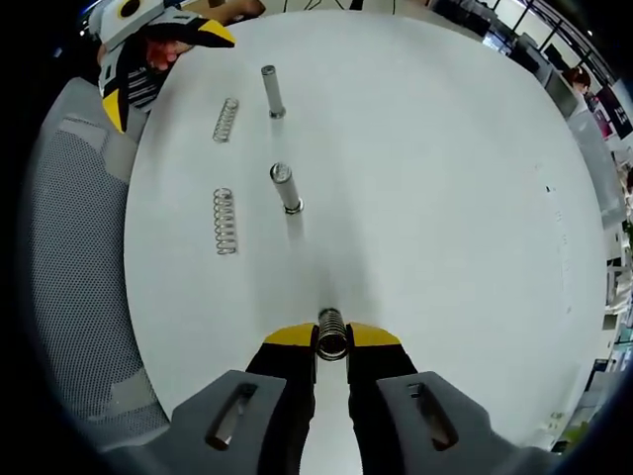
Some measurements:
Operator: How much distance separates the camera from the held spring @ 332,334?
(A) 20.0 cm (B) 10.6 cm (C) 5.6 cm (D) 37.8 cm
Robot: B
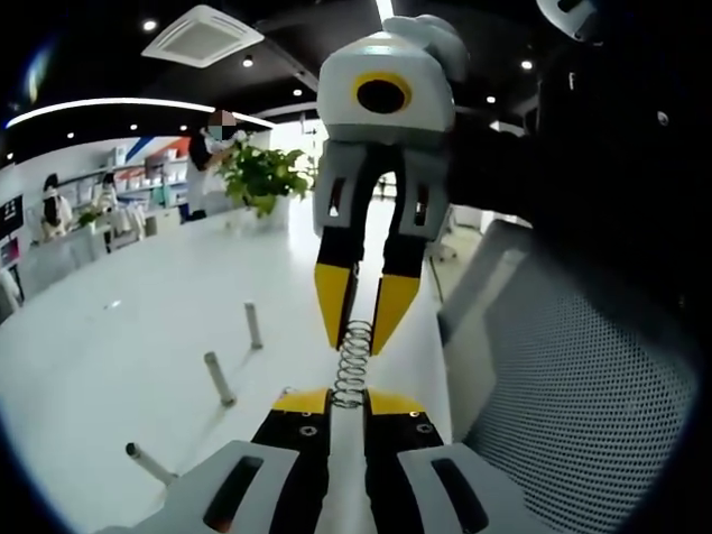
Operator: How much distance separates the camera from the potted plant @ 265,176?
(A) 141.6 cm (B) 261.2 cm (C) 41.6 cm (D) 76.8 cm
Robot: D
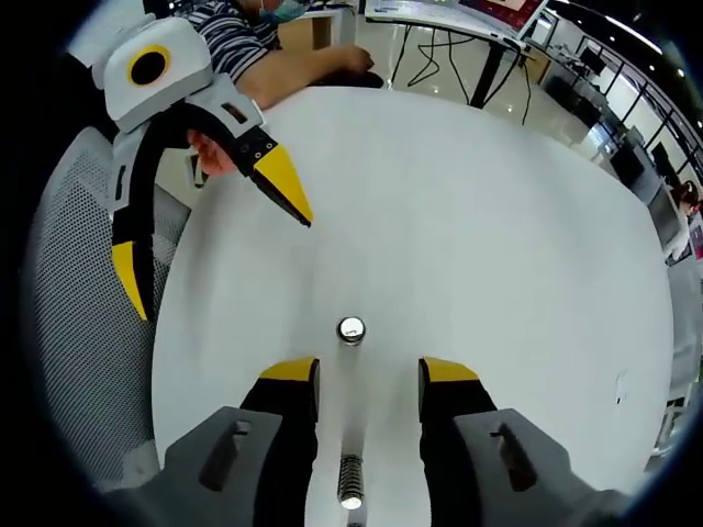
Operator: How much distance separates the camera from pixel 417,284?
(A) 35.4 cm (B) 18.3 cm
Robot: B
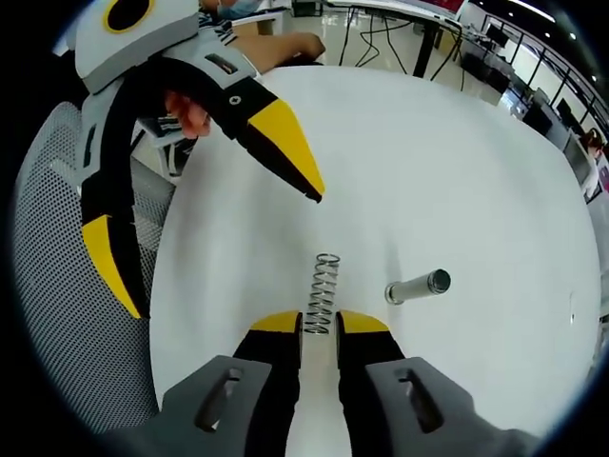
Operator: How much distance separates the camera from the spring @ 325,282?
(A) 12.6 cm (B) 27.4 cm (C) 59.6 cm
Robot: A
